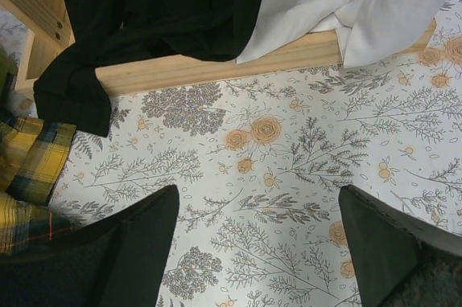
Is the horizontal gap from the plaid shirt at (35,145) to the left edge bigger than half the image width?
1) yes 2) no
2) no
With x increasing rightward, is the step dx from the image centre to the plaid shirt at (35,145) positive?
1) yes 2) no
2) no
